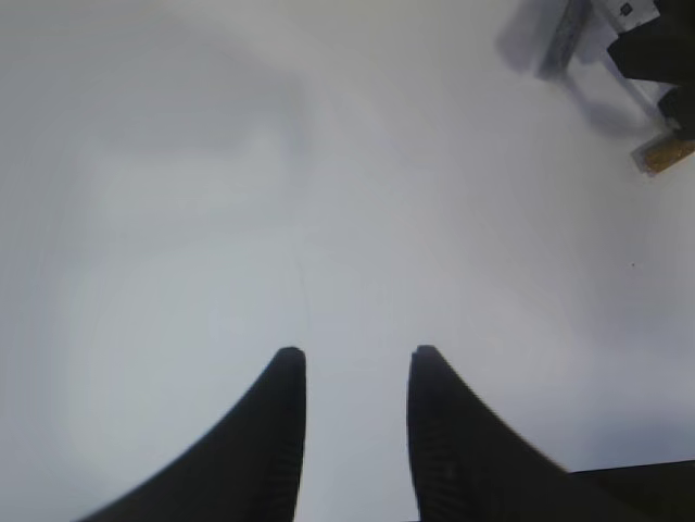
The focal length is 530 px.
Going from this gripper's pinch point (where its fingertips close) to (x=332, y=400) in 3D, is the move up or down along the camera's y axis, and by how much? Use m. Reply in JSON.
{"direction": "down", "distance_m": 0.069}

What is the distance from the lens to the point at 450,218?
33.5 centimetres

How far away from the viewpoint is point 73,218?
0.345m

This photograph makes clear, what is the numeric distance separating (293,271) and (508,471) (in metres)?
0.277

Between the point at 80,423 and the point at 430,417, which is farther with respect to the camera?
the point at 80,423

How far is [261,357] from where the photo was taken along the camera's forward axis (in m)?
0.352

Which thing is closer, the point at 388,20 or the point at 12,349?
the point at 388,20

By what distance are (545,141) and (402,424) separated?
20.2 cm

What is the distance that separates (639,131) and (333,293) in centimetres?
21.0

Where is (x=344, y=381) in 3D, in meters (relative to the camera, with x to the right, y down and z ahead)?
(-0.002, 0.091, 0.352)

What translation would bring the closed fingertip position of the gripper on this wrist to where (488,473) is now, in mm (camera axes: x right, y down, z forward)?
(16, -5, -48)

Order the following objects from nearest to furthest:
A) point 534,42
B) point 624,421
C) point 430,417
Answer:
point 430,417
point 534,42
point 624,421

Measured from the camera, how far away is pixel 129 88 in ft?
1.091

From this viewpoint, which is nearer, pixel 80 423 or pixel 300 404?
pixel 300 404

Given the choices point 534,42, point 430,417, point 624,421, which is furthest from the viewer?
point 624,421

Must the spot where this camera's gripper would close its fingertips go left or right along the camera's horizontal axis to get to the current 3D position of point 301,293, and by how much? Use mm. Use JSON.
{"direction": "left", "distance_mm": 33}

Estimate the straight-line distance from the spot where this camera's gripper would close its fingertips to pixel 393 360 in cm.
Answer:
23.4

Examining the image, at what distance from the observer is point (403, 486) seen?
0.360 m

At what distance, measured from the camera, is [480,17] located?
12.54 inches

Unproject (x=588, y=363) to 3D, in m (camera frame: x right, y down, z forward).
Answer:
(0.154, 0.077, 0.345)

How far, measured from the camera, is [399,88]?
0.326 metres

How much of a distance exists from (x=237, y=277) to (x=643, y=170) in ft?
0.852

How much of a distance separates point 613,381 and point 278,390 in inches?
12.44

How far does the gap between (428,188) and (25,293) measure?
27.1 cm

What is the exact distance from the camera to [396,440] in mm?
356

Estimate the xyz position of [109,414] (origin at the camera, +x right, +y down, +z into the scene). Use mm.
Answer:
(-160, 115, 362)

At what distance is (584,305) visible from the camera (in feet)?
1.114
